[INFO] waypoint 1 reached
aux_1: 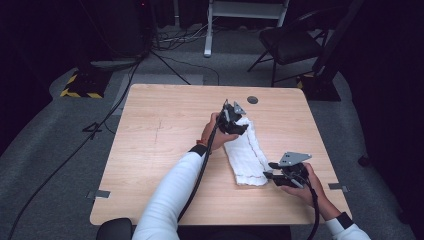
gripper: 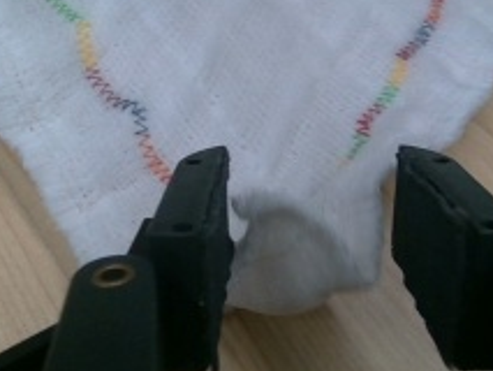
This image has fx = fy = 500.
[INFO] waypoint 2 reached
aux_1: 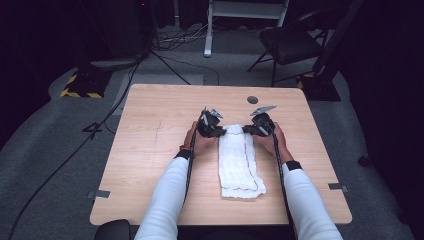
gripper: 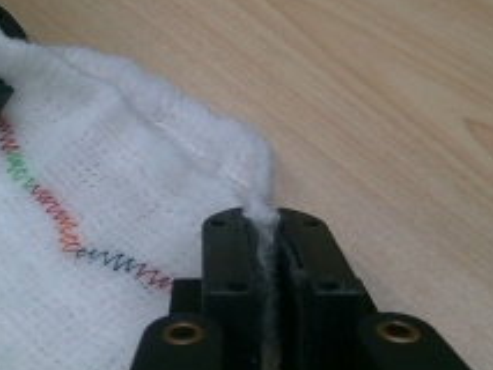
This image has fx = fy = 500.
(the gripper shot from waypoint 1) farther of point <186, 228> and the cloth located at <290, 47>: The cloth located at <290, 47>.
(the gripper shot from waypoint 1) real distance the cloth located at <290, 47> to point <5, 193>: 9.3 cm.
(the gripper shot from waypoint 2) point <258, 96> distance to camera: 14.1 cm.
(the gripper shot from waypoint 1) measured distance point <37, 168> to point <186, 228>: 6.9 cm.
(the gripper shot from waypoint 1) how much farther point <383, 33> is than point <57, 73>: 2.8 cm.
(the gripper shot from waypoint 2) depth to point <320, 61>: 14.8 cm.
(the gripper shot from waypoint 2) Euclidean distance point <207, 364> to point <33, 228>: 5.5 cm.
